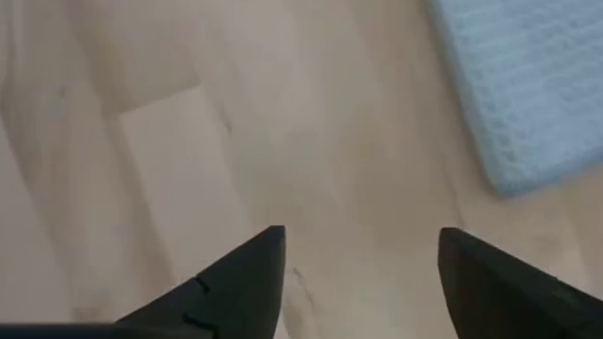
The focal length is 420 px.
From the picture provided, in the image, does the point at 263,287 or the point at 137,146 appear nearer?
the point at 263,287

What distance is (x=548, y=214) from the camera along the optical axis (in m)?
0.181

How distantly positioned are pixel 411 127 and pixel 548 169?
6.6cm

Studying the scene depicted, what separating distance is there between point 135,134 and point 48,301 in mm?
89

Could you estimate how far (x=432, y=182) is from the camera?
186 mm

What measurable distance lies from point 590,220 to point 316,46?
14.9 cm

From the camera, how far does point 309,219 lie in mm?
191

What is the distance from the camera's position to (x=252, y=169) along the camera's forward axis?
7.62 inches

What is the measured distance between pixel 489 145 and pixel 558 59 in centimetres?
5.0

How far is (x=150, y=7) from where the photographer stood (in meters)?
0.197

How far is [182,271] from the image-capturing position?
197 mm

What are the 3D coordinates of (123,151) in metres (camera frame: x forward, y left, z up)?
(0.199, 0.082, 0.008)

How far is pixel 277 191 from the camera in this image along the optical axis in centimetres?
19.3

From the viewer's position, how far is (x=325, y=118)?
190 mm

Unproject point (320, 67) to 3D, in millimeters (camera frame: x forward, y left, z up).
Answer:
(190, -9, 47)

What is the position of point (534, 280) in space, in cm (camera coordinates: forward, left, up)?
(7.2, -4.3, -2.0)

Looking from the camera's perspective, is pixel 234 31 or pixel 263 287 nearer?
pixel 263 287

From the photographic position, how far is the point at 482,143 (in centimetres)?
18.4

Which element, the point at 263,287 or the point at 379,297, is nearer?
the point at 263,287

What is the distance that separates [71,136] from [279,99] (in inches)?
3.90

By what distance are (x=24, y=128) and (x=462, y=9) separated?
0.210 meters
